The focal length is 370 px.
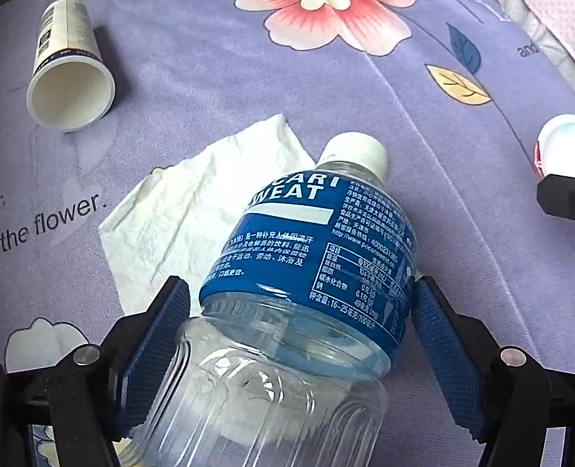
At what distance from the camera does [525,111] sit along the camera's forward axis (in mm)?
232

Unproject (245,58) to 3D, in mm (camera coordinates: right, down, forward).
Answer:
(-30, -121, 237)

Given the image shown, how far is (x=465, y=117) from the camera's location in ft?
0.739

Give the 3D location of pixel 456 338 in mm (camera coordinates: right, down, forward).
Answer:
(41, 27, 82)

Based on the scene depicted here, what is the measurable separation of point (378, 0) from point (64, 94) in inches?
10.12

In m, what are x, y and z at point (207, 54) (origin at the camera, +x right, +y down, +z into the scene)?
(-0.058, -0.126, 0.238)

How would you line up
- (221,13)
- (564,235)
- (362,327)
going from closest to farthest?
1. (362,327)
2. (564,235)
3. (221,13)

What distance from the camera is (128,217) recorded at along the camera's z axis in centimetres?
19.4

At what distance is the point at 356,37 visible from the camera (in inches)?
9.76

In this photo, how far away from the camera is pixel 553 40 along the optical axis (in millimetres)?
460

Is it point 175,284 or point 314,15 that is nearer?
point 175,284

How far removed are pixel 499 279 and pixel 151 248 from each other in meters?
0.196

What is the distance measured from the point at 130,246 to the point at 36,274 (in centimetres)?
6.5

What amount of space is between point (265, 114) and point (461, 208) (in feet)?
0.436

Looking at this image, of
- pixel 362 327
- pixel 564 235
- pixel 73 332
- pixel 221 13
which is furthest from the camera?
pixel 221 13

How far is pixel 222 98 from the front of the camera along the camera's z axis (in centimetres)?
22.4

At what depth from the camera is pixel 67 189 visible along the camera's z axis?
0.199 m

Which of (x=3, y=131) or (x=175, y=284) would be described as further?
(x=3, y=131)

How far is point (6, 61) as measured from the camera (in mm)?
234

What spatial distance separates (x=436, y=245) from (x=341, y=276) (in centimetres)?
12.6

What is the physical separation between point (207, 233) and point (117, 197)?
0.060 meters

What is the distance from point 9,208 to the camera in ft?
0.633
